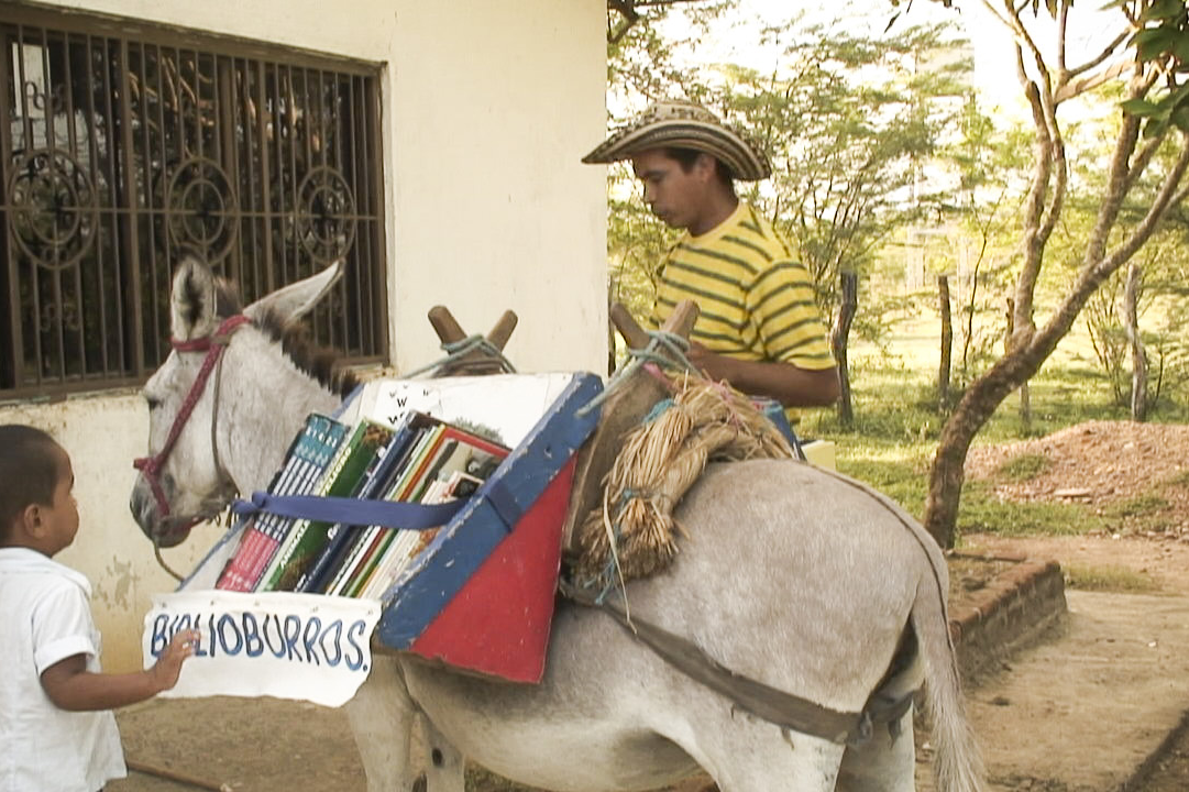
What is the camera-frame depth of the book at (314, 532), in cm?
261.1
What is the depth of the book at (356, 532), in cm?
256.4
